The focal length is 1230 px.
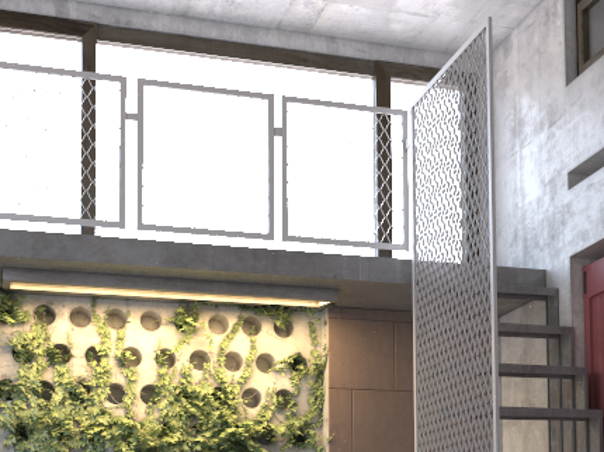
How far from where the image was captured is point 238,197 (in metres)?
9.00

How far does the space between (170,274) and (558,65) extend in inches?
115

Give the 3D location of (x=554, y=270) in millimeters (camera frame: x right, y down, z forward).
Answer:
(1670, 276, 8179)

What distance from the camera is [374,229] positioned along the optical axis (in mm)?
9180

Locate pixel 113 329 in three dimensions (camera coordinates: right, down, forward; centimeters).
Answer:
(-126, 70, 852)

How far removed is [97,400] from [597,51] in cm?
398

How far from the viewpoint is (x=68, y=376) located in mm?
8362

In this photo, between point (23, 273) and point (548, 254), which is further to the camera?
point (548, 254)

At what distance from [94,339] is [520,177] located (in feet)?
10.4

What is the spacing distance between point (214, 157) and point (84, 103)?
0.92m

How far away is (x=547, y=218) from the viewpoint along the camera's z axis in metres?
8.36

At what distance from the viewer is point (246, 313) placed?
8.76 meters

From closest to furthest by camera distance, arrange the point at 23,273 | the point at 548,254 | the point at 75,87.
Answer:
the point at 23,273
the point at 548,254
the point at 75,87

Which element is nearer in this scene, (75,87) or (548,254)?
(548,254)

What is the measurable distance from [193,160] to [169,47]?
2.65 feet

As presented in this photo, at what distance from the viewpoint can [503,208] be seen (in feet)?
30.0

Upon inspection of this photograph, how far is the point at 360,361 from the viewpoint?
8.67 metres

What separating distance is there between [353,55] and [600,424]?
3.54 m

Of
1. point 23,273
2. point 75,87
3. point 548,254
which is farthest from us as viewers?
point 75,87

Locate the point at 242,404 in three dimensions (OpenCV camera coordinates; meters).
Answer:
(-0.42, 1.23, 8.57)

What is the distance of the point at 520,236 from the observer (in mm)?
8787

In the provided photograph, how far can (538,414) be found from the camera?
7.22 m
